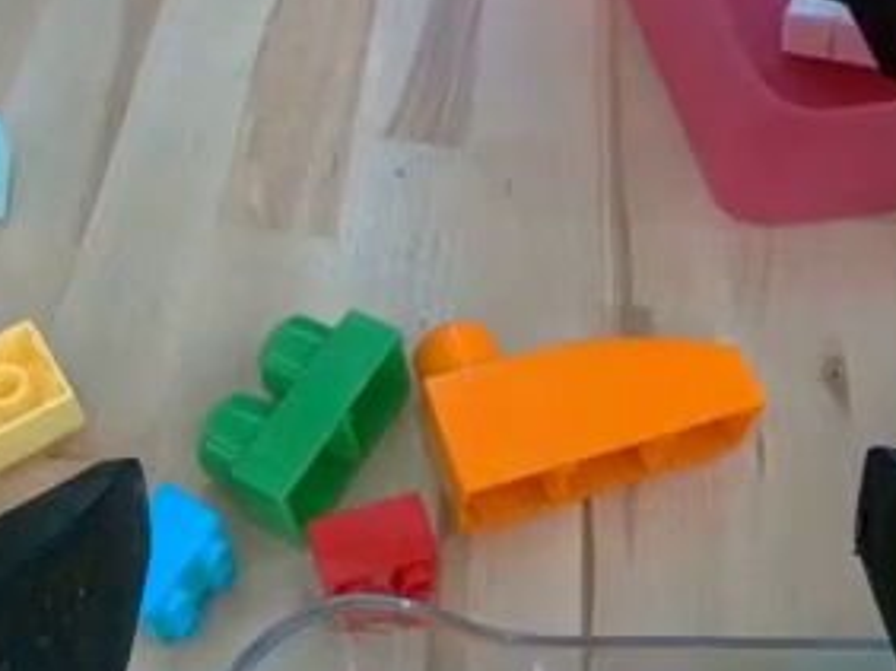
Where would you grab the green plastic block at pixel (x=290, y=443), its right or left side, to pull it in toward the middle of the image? right
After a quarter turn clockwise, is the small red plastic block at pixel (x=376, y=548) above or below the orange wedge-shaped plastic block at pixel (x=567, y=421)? above
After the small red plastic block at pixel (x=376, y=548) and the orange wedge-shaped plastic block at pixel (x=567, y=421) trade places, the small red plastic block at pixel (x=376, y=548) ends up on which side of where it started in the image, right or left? right
